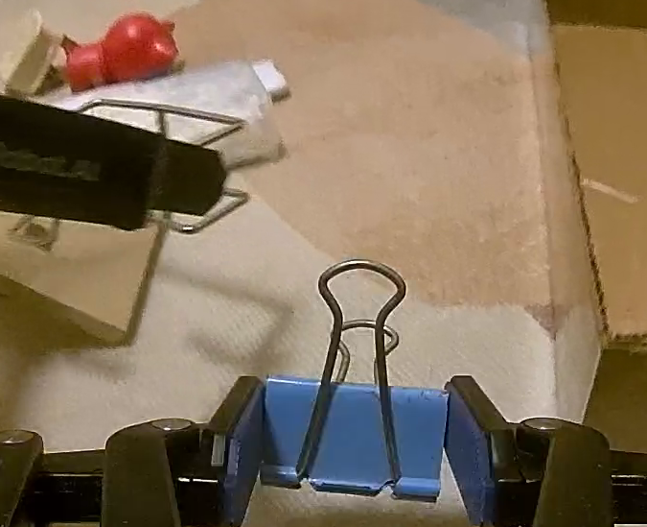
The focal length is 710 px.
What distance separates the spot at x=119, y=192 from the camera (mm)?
I'd say 147 millimetres.
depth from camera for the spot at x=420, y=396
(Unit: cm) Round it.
I'd estimate 13 centimetres.
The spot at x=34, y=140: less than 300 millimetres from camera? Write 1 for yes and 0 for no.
1
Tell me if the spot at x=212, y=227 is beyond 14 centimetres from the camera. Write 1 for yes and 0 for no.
1
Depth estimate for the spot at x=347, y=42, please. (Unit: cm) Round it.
Its depth is about 43 centimetres.
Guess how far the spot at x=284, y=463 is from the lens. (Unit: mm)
The camera is 128 millimetres from the spot at x=284, y=463.
